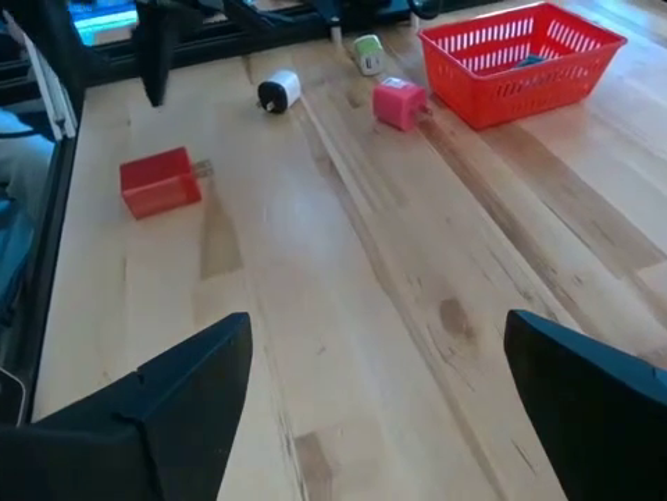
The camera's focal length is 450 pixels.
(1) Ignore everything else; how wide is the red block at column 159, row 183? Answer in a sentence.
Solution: It's about 5.4 cm across.
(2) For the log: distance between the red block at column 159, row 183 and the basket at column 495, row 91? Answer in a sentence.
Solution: They're about 28.4 cm apart.
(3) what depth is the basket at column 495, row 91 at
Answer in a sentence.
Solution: Its depth is about 37.6 cm.
